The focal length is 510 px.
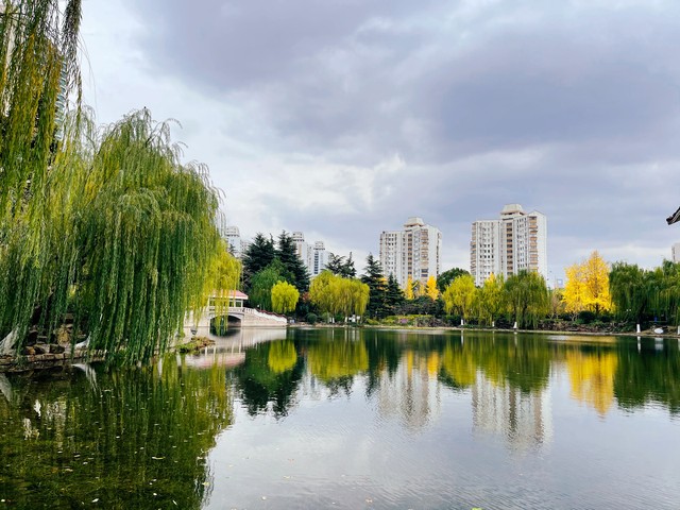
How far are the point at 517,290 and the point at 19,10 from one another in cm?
4001

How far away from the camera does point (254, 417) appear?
7.92m

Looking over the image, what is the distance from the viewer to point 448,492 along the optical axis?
4922mm

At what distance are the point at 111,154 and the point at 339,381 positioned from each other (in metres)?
7.15

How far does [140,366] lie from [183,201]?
4.73 m

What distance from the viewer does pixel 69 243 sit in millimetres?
9617

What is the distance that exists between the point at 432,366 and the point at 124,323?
372 inches

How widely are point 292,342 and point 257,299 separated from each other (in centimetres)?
2184

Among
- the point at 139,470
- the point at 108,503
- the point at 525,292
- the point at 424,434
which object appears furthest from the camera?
the point at 525,292

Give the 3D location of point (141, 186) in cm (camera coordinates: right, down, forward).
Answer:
(-405, -140, 1037)

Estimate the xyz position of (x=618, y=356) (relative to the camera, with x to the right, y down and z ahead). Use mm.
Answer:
(10651, 3875, 19391)

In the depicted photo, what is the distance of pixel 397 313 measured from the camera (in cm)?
5584

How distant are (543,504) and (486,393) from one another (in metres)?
6.13

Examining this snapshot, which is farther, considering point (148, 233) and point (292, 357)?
point (292, 357)

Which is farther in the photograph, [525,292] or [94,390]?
[525,292]

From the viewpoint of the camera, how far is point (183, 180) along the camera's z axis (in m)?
11.0

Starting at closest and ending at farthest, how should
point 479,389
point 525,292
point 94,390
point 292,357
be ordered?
1. point 94,390
2. point 479,389
3. point 292,357
4. point 525,292

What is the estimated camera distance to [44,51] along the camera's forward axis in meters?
4.04

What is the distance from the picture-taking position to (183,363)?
14531mm

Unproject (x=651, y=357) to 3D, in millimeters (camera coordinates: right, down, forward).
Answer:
(11592, 3811, 18875)

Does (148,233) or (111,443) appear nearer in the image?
(111,443)

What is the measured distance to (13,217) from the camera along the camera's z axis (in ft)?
22.0

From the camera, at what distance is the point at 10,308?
9695 millimetres
